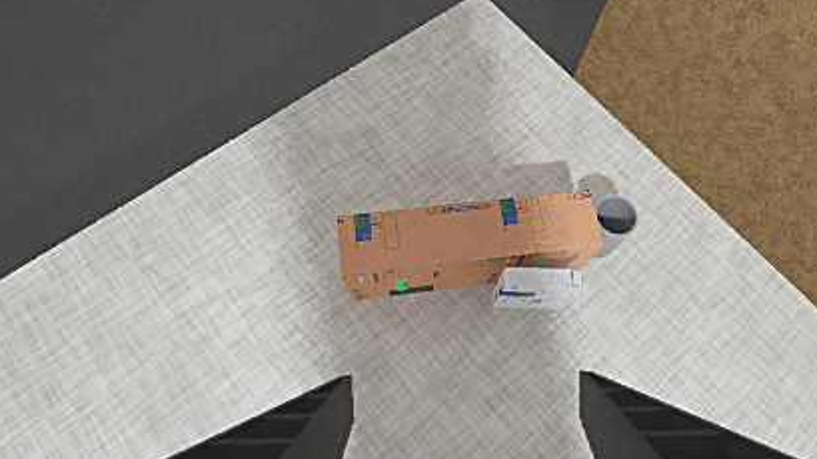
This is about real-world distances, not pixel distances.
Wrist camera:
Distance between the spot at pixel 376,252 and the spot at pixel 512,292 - 0.101 m
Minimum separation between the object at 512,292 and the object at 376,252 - 0.006 m
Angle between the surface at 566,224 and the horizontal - 0 deg
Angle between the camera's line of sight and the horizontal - 69 deg
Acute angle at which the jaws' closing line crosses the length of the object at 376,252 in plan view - 8 deg
